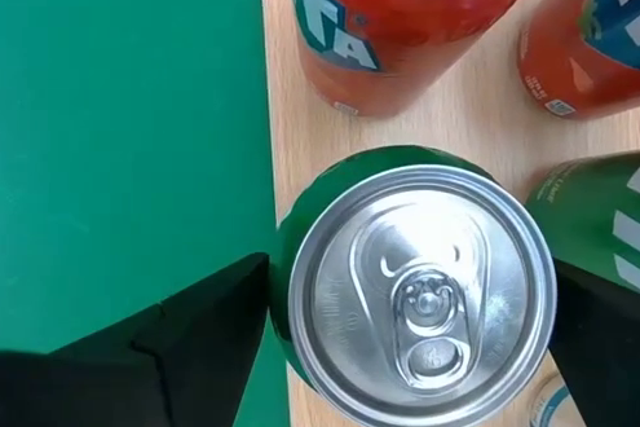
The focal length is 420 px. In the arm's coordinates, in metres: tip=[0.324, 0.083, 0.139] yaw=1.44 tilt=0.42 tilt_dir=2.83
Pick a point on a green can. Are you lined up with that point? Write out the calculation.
Green can: pixel (416, 286)
Going straight down, the gripper lands at: (404, 271)
Error right in the image ≈ -0.003 m
Error up in the image ≈ 0.001 m
Image right, in the arm's axes = (cos(yaw), sin(yaw)) = (cos(1.44), sin(1.44)) = (0.130, 0.991)
Image up, in the arm's axes = (-sin(yaw), cos(yaw)) = (-0.991, 0.130)
Move = error right × image right + error up × image up = -0.003 × (0.130, 0.991) + 0.001 × (-0.991, 0.130) = (-0.001, -0.003) m
Target = tip + move = (0.324, 0.083) + (-0.001, -0.003) = (0.323, 0.080) m
Length of the move = √((-0.001)² + (-0.003)²) = 0.003 m
Lined up (within 0.02 m)? 0.003 < 0.02, so yes
